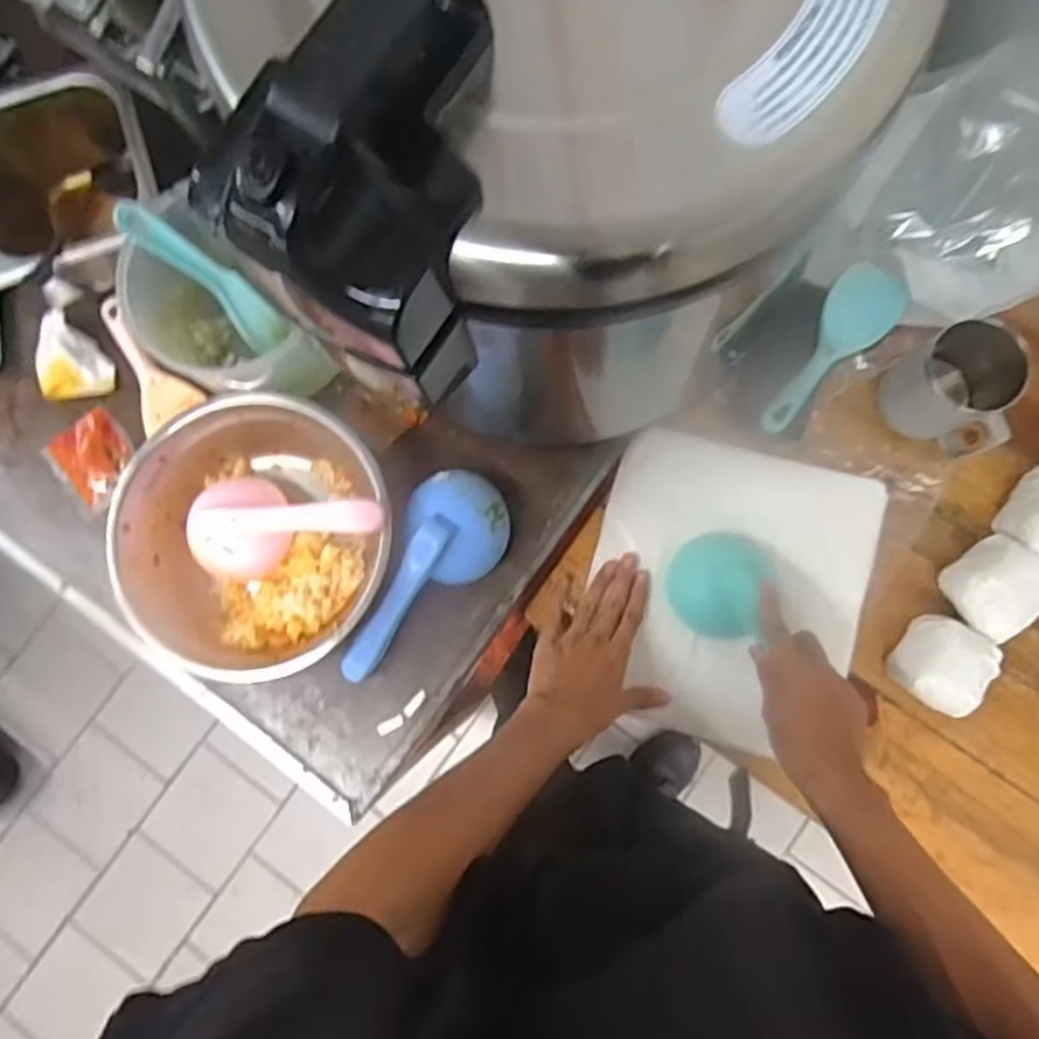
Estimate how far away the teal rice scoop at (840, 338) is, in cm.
70.4
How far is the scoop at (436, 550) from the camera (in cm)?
63.8
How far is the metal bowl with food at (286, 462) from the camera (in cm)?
64.5
